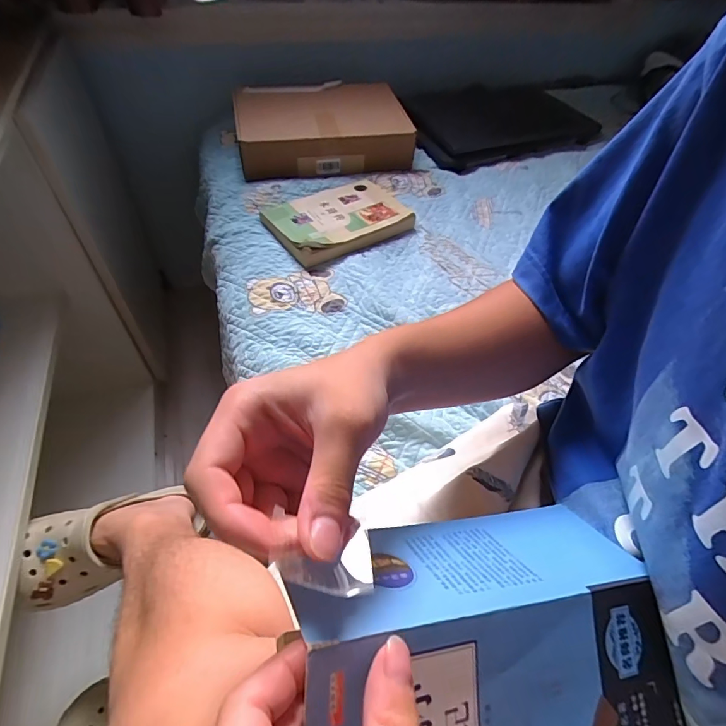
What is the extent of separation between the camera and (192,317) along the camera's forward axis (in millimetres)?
1103

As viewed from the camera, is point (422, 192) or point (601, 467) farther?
point (422, 192)

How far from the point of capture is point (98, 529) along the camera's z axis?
526 mm

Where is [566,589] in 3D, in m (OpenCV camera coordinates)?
(0.110, 0.122, 0.229)

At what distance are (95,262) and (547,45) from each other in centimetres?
129.0

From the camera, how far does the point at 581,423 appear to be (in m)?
0.355

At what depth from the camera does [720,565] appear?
0.203 m

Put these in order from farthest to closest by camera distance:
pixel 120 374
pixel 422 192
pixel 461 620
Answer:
pixel 120 374, pixel 422 192, pixel 461 620

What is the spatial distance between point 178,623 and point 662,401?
1.118ft

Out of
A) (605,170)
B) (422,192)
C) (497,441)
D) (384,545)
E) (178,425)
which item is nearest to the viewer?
(384,545)

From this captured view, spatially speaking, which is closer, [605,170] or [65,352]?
[605,170]

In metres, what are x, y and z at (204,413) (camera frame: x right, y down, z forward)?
(-0.420, 0.134, 1.122)

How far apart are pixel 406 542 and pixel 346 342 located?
385 millimetres

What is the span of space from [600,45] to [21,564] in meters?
1.718

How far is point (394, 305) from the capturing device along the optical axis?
0.644 m

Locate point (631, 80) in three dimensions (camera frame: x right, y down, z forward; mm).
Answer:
(773, -813, 1222)

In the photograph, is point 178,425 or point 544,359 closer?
point 544,359

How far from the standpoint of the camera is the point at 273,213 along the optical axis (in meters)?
0.771

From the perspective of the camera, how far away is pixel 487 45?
3.750 feet

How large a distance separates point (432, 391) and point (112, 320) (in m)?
0.857

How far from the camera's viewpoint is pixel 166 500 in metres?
0.595

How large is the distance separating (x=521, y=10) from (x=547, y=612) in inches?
57.41

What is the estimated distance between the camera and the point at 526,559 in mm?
254
